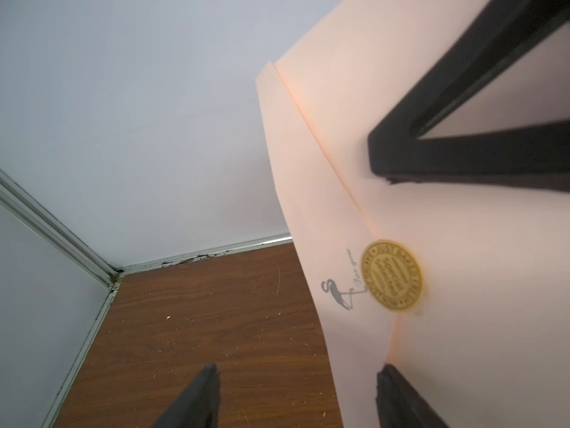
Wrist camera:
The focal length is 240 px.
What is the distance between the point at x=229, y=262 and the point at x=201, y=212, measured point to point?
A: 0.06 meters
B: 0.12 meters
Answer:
B
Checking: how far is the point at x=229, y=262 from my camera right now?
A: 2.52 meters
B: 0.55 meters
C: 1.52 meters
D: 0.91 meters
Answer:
B
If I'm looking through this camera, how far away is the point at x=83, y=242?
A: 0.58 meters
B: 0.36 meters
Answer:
A
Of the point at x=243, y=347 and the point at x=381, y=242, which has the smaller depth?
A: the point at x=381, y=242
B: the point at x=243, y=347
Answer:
A
